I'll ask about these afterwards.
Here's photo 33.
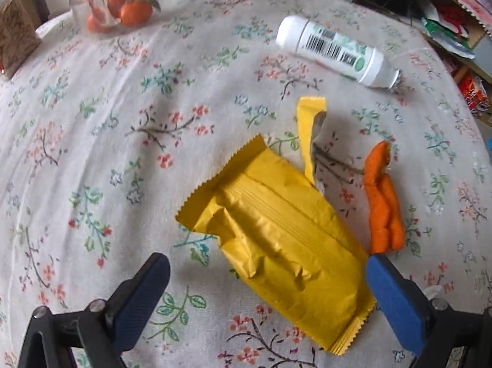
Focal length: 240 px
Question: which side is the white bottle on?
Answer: right

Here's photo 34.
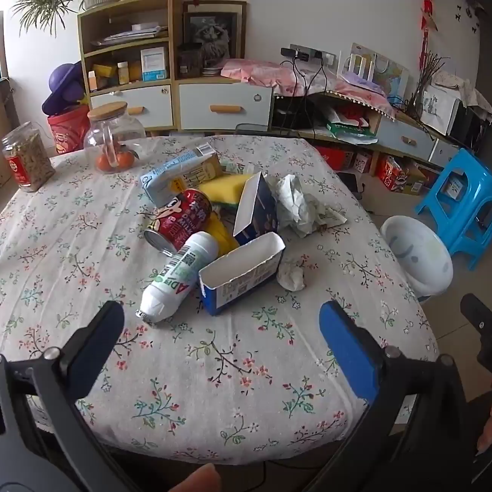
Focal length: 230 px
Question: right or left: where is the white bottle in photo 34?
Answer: left

